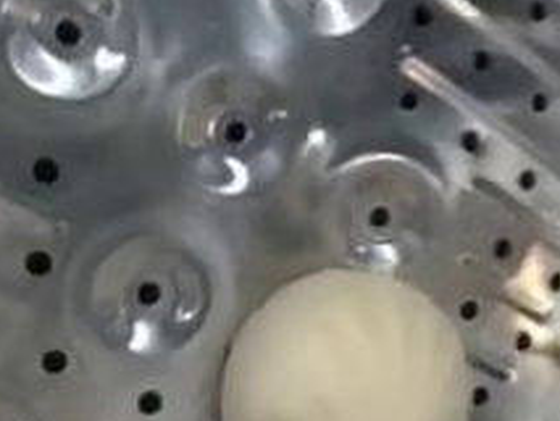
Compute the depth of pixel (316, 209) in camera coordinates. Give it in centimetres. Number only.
25.6

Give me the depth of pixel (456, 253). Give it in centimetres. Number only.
27.0

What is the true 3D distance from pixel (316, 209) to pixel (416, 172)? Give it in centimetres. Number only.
3.3

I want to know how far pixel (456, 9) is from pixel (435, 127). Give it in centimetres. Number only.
3.5

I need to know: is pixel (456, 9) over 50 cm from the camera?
no

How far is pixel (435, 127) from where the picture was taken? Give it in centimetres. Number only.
26.2

